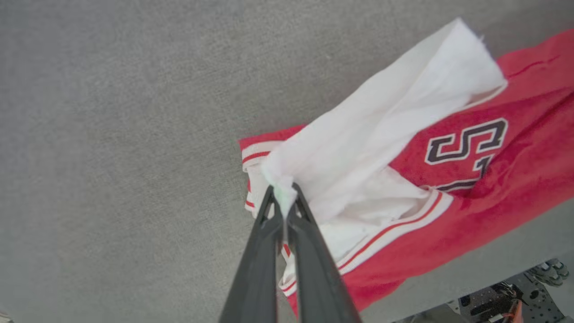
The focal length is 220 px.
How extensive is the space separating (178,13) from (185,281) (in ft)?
0.757

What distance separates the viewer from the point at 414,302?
0.221m

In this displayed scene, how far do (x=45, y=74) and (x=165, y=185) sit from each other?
143 millimetres

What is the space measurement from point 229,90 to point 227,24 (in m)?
0.049

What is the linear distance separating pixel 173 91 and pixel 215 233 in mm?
123

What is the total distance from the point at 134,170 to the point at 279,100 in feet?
0.446

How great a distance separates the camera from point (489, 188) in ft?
0.583

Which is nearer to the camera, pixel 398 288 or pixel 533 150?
pixel 533 150

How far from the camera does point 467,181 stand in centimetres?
18.3

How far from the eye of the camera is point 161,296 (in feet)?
0.677

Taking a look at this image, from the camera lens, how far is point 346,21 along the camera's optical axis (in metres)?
0.160

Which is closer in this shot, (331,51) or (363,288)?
(331,51)

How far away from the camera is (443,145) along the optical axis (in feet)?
0.568

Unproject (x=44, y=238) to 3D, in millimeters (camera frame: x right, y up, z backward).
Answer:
(-237, -85, -201)

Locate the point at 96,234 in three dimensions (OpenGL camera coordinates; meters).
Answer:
(-0.176, -0.076, -0.196)

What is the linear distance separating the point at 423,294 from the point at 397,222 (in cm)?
11.6

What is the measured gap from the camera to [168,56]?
0.170 meters

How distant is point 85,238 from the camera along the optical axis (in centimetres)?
19.7

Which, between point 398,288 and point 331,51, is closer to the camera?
point 331,51

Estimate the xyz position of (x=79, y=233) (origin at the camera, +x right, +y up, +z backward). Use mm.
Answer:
(-194, -76, -197)

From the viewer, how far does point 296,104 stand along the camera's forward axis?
0.170m
